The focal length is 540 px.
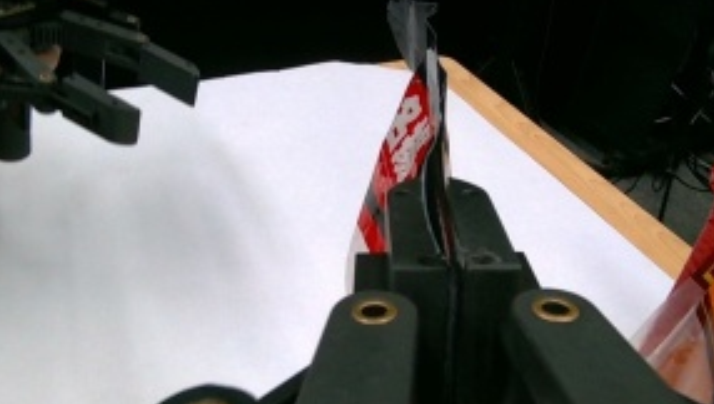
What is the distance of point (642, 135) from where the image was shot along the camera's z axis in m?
1.600

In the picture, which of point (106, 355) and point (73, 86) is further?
point (106, 355)

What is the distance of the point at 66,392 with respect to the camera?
331mm

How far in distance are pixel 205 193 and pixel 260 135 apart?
100 mm

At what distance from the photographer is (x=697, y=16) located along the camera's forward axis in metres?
1.382

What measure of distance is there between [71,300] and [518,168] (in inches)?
15.85

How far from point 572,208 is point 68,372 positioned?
1.367 feet

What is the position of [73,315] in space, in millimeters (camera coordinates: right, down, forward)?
(-188, 75, 374)

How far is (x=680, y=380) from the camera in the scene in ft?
0.666

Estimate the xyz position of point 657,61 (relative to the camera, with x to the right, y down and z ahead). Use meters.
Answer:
(0.855, -0.401, 1.475)

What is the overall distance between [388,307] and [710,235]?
0.221 m

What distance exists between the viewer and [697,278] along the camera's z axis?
225 millimetres

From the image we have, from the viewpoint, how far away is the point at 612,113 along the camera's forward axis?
159.5 centimetres

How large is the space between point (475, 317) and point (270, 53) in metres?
1.291

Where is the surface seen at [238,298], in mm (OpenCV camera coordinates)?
(-83, 68, 393)

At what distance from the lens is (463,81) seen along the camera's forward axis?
0.707 metres

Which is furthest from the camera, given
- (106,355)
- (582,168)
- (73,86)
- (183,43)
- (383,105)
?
(183,43)

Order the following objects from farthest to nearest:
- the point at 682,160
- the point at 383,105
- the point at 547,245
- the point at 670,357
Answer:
1. the point at 682,160
2. the point at 383,105
3. the point at 547,245
4. the point at 670,357

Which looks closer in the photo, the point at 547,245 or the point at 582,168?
the point at 547,245

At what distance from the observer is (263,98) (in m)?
0.610

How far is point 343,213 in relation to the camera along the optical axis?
467 mm

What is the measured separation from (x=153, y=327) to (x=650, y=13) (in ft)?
5.012

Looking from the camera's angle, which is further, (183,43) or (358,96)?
(183,43)
